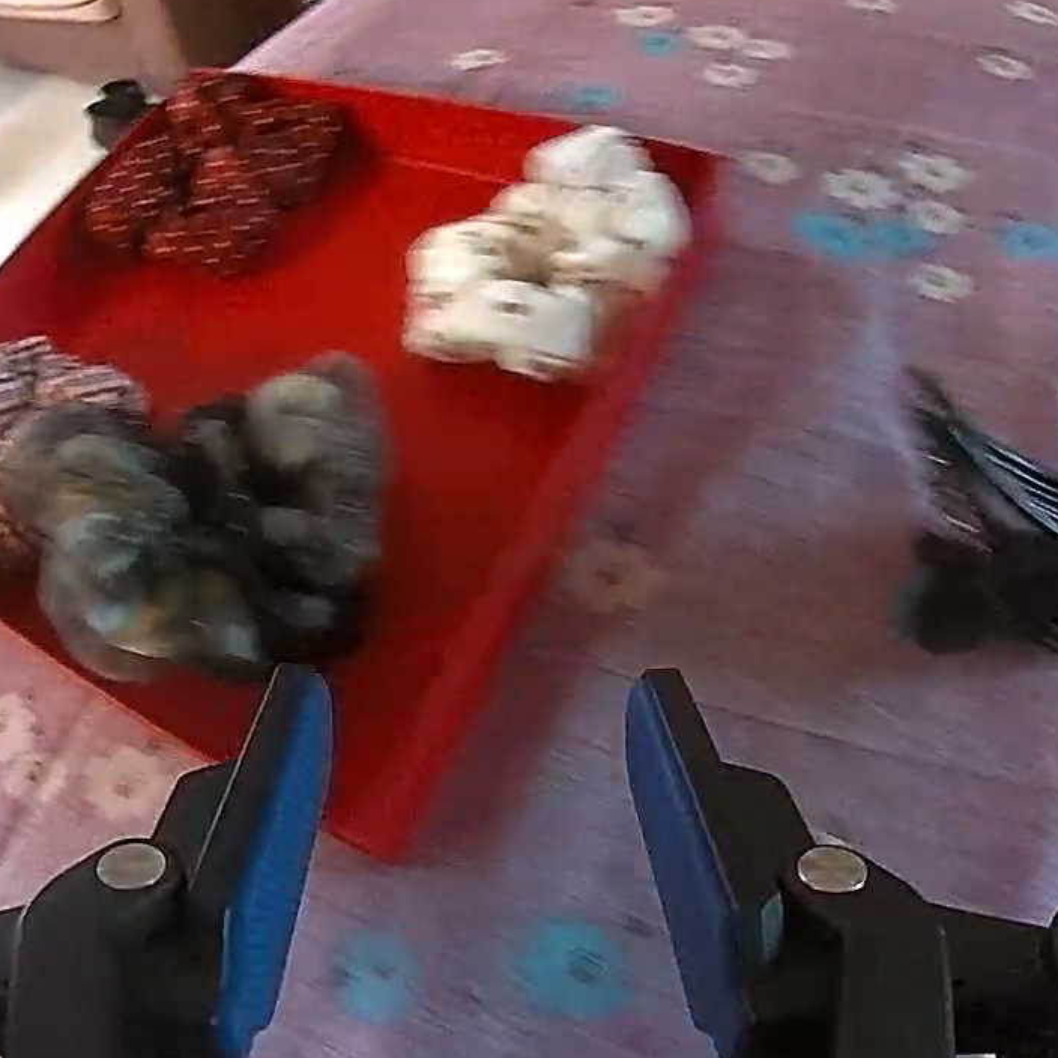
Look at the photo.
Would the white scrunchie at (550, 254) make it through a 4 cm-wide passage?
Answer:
Nope.
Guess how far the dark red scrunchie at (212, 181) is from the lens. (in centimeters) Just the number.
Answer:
32.4
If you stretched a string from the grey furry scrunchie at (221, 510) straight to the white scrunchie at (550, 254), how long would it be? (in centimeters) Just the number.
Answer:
12.7
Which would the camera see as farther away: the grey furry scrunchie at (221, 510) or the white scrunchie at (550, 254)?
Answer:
white scrunchie
